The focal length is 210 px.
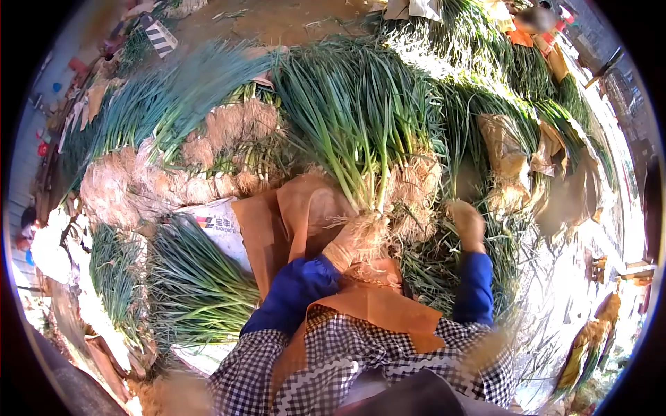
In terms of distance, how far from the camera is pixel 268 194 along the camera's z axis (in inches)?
22.67

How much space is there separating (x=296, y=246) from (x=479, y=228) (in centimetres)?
44.9

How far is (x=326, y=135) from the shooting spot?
0.590m

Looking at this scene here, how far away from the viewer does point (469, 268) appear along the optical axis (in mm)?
402

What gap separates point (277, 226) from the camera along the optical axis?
54.1cm

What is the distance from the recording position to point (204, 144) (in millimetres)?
604

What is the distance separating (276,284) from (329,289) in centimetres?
11.3

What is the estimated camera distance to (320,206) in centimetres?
50.3

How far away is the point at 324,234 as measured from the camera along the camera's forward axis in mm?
484

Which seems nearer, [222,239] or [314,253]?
[314,253]

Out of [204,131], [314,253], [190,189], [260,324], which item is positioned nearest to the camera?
[260,324]

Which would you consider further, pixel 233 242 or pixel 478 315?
pixel 233 242

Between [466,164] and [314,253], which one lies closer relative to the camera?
[314,253]

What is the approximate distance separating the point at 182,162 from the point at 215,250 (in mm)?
379

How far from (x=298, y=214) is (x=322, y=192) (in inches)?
3.17

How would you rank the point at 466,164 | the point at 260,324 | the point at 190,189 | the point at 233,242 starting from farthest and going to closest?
the point at 466,164 > the point at 233,242 > the point at 190,189 > the point at 260,324

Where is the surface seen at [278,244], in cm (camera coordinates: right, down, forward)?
(-14.7, 8.6, 52.7)

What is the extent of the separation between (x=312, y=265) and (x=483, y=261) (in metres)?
0.388

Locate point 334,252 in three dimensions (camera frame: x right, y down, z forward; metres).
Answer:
(-0.002, 0.086, 0.442)

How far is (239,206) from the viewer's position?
568mm

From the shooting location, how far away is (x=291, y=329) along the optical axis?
0.327 m

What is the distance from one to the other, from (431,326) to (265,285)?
0.409 meters

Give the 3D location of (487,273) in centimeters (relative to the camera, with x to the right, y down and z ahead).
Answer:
(35.3, 14.6, 38.6)
